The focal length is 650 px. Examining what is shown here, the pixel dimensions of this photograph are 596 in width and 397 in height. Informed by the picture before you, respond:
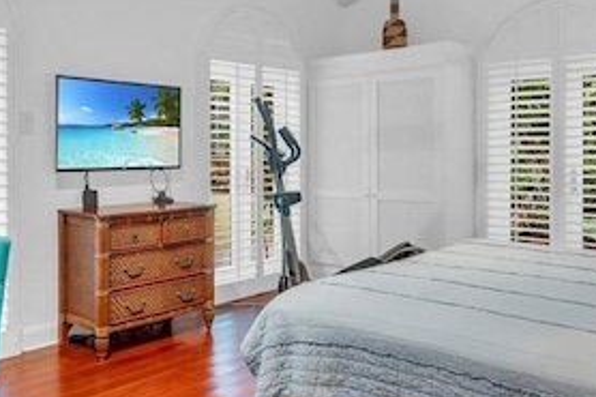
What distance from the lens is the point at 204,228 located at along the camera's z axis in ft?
14.3

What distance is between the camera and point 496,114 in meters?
5.20

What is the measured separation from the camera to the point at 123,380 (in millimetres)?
3444

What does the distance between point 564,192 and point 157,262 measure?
295cm

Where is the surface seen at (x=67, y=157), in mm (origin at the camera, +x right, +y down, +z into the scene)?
(-1452, -259, 3984)

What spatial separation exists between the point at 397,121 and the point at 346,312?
320cm

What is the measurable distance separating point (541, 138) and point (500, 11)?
1.06 meters

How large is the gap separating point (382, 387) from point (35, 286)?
262cm

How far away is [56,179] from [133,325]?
3.37 feet

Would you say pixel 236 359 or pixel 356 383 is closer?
pixel 356 383

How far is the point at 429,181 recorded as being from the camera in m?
5.11

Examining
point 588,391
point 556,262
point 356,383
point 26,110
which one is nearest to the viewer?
point 588,391

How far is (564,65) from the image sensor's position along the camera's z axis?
192 inches

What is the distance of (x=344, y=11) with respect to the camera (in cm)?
614

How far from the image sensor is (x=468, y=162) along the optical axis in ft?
17.2

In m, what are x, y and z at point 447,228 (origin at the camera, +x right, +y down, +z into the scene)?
(1.11, 0.21, 5.06)

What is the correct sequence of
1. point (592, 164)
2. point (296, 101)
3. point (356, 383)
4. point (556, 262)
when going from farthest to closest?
1. point (296, 101)
2. point (592, 164)
3. point (556, 262)
4. point (356, 383)

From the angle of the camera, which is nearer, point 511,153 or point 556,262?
point 556,262

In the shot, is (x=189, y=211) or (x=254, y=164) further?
(x=254, y=164)

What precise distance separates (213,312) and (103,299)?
35.7 inches

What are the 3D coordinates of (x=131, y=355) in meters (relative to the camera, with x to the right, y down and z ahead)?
(-0.99, 0.92, 3.85)

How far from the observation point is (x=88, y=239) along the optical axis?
3838 mm

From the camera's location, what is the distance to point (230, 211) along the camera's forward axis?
16.7ft
